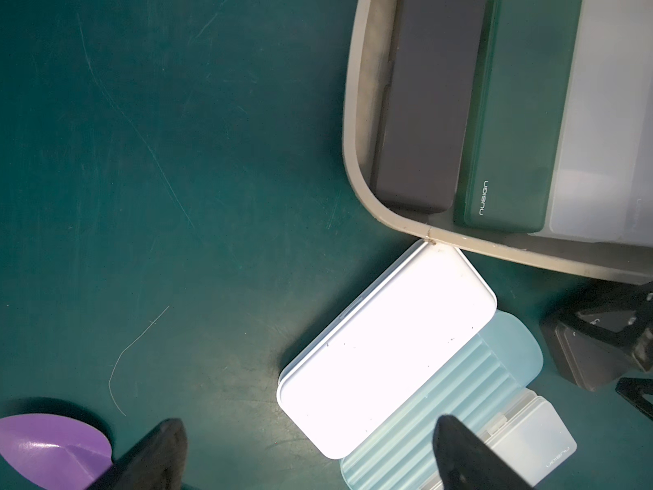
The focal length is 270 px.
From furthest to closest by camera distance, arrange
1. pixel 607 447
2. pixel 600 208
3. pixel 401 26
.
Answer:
pixel 607 447 > pixel 600 208 > pixel 401 26

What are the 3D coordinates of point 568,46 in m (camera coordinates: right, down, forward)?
(0.197, -0.152, 0.241)

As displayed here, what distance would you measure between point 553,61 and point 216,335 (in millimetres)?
361

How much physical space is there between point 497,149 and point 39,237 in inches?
15.70

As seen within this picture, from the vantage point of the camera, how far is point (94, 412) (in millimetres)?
237

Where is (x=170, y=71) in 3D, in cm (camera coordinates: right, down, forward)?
(-13.3, -13.8, 23.1)

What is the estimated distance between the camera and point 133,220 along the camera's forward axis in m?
0.232

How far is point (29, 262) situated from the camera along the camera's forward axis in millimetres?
225

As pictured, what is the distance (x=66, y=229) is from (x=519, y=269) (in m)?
0.418

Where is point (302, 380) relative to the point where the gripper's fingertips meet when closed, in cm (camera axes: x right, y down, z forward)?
(-1.6, 5.5, 13.7)

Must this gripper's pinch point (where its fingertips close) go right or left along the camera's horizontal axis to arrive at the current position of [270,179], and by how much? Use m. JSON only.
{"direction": "left", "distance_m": 0.045}

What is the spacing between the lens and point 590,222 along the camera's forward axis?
9.93 inches

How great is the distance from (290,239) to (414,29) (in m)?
0.185

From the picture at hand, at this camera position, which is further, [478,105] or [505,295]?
[505,295]

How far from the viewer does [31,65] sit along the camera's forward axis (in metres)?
0.219

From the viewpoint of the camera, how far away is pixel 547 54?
24.0cm

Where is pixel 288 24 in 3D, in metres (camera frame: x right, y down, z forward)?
(-0.033, -0.176, 0.240)

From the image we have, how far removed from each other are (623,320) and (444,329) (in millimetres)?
120

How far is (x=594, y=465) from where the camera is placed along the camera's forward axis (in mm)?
296

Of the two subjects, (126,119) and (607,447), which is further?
(607,447)

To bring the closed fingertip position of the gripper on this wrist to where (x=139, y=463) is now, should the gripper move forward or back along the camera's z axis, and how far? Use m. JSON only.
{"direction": "back", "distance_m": 0.027}

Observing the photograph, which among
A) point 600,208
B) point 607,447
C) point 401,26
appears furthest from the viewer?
point 607,447

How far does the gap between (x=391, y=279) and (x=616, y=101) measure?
235mm

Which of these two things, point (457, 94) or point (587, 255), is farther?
point (587, 255)

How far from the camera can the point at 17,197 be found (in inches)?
8.73

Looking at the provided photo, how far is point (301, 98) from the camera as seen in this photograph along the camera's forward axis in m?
0.243

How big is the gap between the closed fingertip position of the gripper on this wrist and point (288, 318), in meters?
0.161
